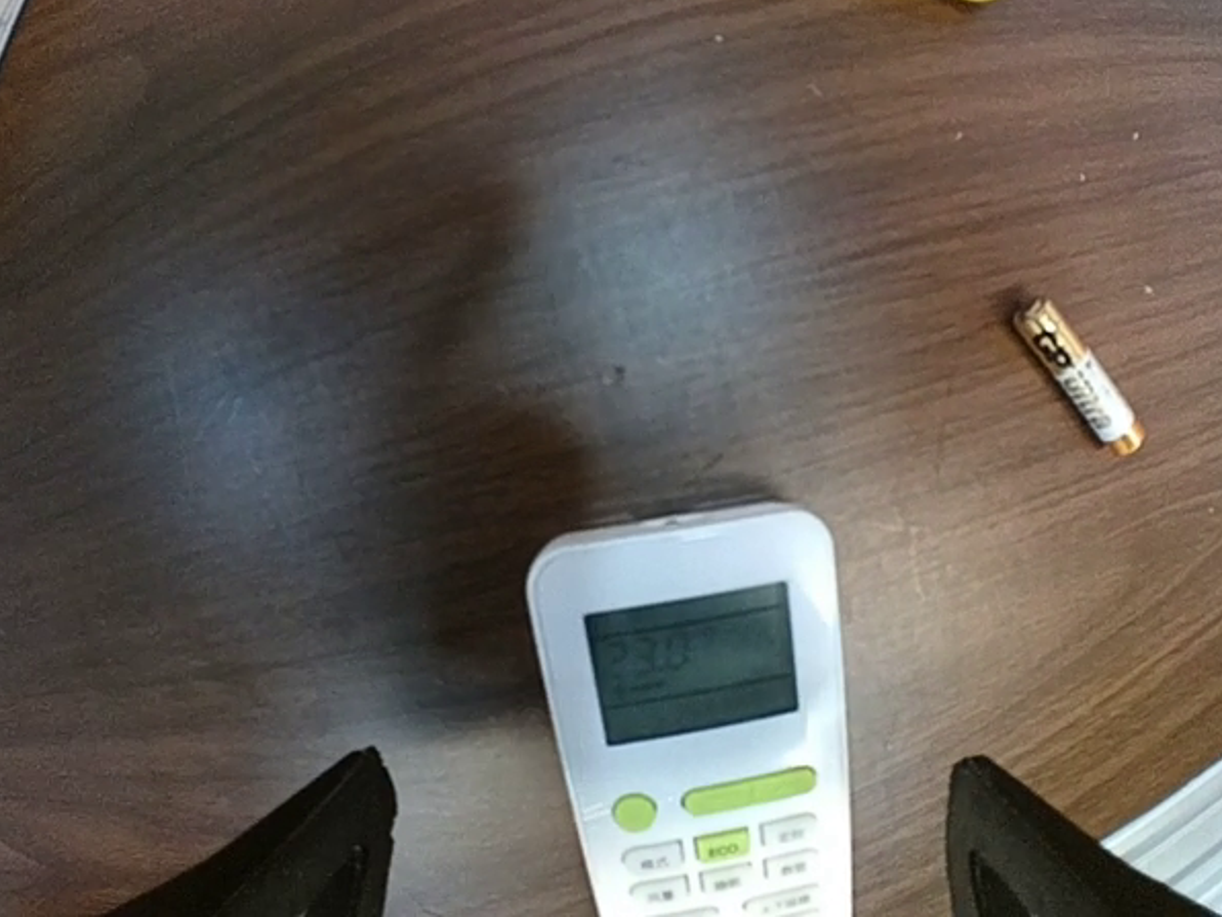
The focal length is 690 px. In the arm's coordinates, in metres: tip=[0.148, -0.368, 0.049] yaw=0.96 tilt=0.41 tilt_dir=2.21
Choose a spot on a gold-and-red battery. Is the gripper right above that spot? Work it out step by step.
Gold-and-red battery: pixel (1056, 343)
Spot straight below the gripper: (650, 729)
Error right in the image ≈ 0.089 m
Error up in the image ≈ 0.073 m
Image right, in the arm's axes = (cos(yaw), sin(yaw)) = (cos(0.96), sin(0.96)) = (0.574, 0.819)
Image up, in the arm's axes = (-sin(yaw), cos(yaw)) = (-0.819, 0.574)
Move = error right · image right + error up · image up = 0.089 · (0.574, 0.819) + 0.073 · (-0.819, 0.574) = (-0.009, 0.115) m
Goal = tip + move = (0.148, -0.368) + (-0.009, 0.115) = (0.139, -0.253) m
Distance to move = √((-0.009)² + 0.115²) = 0.115 m
Lined up (within 0.02 m)? 0.115 ≥ 0.02, so no
